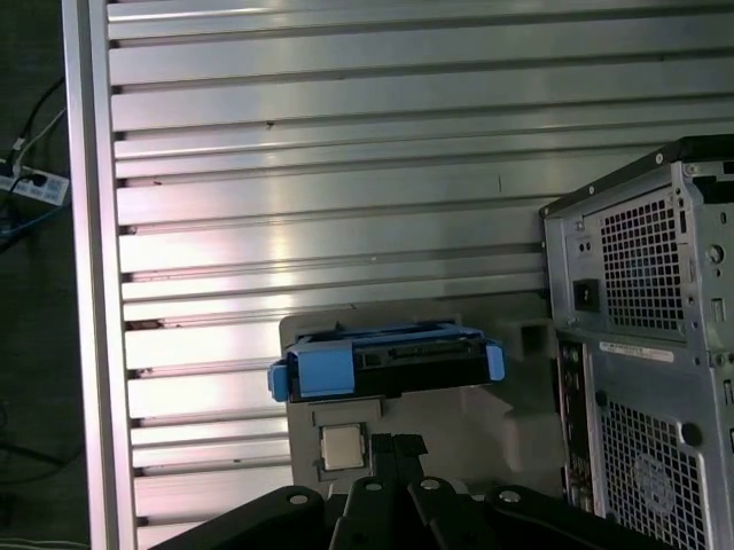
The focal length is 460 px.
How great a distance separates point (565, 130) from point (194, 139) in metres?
0.318

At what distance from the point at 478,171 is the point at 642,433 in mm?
230

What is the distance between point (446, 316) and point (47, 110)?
1330 millimetres

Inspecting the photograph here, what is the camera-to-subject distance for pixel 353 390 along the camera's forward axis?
0.719ft

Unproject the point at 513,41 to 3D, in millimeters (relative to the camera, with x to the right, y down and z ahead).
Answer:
(129, -207, 392)

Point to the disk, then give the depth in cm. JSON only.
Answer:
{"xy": [384, 364], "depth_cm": 22.3}

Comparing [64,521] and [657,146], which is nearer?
[657,146]

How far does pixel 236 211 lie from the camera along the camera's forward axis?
38.0cm

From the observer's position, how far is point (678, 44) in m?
0.395

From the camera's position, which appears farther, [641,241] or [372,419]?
[372,419]

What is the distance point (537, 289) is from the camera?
0.382m

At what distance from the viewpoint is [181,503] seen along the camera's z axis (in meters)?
0.369

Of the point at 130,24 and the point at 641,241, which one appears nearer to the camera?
the point at 641,241

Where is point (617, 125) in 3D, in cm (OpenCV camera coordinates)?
(22.0, -13.4, 39.1)

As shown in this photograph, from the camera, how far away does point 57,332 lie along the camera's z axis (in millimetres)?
1171

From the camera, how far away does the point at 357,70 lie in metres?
0.389

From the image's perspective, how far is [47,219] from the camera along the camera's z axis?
1.184 meters

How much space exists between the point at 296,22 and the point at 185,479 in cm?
39.6
